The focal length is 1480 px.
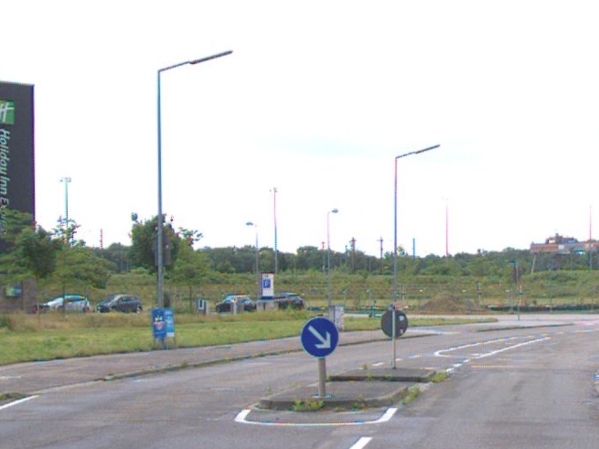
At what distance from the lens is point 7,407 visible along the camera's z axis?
24.0 m

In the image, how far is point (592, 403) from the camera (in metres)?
23.9

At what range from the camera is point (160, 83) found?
4725 centimetres

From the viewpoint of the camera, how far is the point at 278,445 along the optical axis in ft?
54.8

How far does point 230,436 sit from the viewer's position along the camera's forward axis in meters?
18.1

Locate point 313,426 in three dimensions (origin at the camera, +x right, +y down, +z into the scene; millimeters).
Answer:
(180, 2526, 19453)

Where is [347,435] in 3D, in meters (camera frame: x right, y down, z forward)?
(0.57, 2.43, 17.86)

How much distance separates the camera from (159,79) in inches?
1862

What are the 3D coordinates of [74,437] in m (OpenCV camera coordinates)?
(-2.71, 2.47, 18.39)

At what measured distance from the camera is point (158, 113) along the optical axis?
47.2 metres

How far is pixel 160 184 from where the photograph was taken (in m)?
47.1

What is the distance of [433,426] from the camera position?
19.4 m
